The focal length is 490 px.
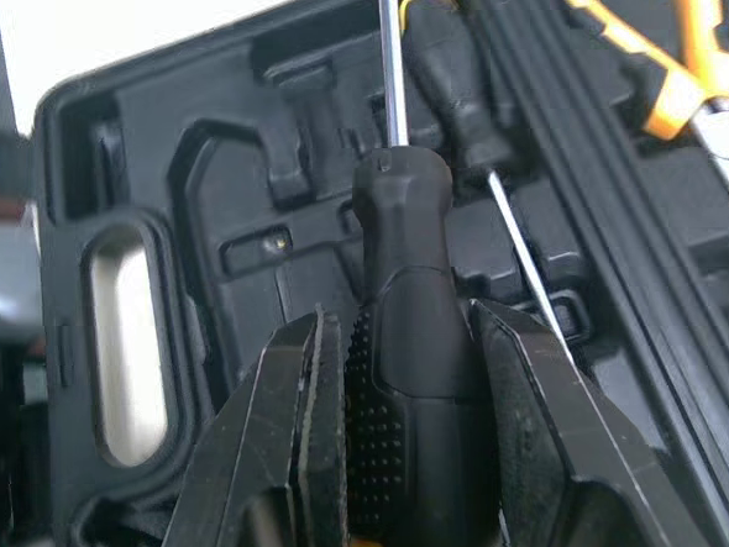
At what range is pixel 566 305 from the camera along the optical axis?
0.513ft

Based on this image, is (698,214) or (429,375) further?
(698,214)

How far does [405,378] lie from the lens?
0.264ft

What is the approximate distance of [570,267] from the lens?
0.16 m

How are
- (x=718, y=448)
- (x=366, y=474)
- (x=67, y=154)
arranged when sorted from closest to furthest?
(x=366, y=474)
(x=718, y=448)
(x=67, y=154)

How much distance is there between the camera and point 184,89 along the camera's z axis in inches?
7.90

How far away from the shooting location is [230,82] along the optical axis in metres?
0.20

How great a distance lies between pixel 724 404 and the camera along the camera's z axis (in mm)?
135

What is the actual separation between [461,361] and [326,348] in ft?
0.08

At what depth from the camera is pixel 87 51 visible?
0.799 ft

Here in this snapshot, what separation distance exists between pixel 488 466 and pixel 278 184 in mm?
135

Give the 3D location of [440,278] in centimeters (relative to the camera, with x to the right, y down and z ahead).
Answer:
(1.4, 0.1, 9.2)

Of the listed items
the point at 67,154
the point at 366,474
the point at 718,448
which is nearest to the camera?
the point at 366,474

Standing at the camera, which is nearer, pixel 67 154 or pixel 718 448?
pixel 718 448

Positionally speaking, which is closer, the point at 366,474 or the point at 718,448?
the point at 366,474

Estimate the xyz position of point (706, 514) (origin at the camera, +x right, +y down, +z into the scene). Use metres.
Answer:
(0.091, 0.064, 0.128)

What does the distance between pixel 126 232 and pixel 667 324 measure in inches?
7.40

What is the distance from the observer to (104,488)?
15.2 centimetres

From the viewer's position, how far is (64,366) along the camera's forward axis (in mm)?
164

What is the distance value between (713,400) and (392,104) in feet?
0.40

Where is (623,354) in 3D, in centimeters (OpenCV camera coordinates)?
(7.9, 2.5, 14.7)

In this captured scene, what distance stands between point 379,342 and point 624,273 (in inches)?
3.92

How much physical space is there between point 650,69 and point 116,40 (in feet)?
0.79
